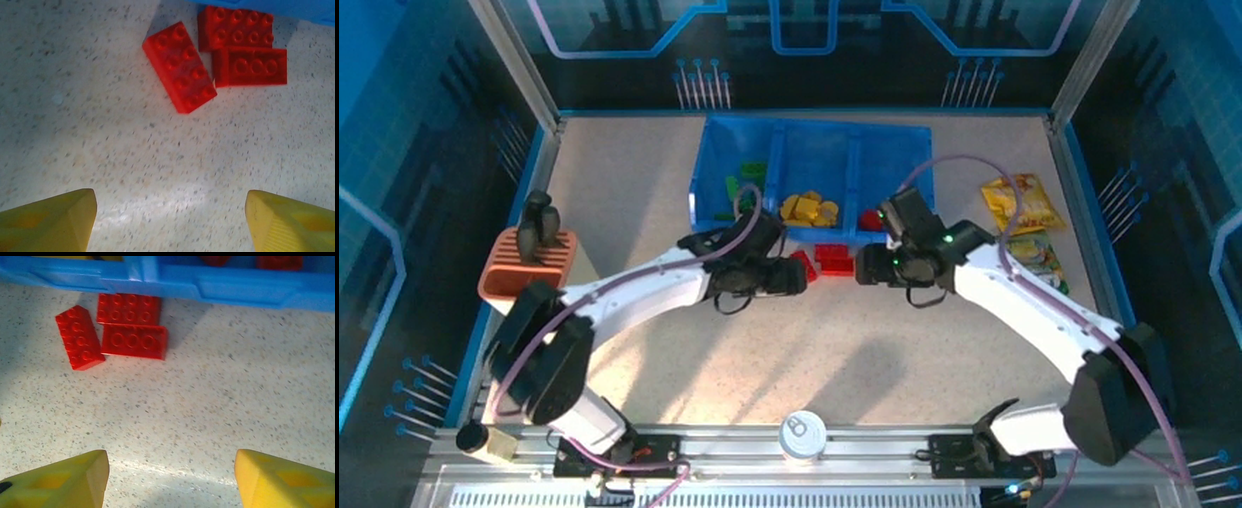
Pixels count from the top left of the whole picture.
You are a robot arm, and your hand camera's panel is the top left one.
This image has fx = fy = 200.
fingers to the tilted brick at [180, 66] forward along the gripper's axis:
8.8 cm
